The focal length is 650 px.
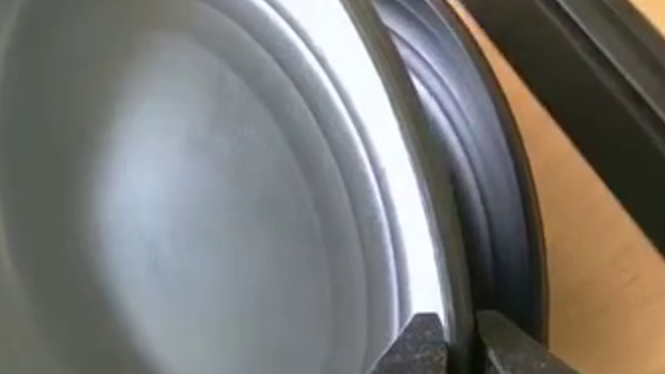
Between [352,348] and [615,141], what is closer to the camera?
[615,141]

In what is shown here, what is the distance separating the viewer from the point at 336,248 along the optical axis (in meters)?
0.139

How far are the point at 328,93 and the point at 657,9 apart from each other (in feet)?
0.688

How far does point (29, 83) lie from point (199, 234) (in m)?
0.072

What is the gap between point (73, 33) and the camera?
18.2 centimetres

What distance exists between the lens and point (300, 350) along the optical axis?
15.1 centimetres

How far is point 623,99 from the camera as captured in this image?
4.10 inches

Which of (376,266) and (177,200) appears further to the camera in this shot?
(177,200)

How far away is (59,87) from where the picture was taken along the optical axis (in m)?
0.192

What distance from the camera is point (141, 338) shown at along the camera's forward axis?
0.620 feet

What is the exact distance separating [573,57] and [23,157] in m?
0.165

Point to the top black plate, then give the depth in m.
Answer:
[143, 188], 0.182 m

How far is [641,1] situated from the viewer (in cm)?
27.8

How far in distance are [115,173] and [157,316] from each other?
4.1 centimetres

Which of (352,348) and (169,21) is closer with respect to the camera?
(352,348)

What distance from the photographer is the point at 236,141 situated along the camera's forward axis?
157 mm

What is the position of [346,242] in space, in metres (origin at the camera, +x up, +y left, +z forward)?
(-0.012, -0.003, 0.137)

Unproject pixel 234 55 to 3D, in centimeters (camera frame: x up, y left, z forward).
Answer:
(2.9, 2.1, 15.0)
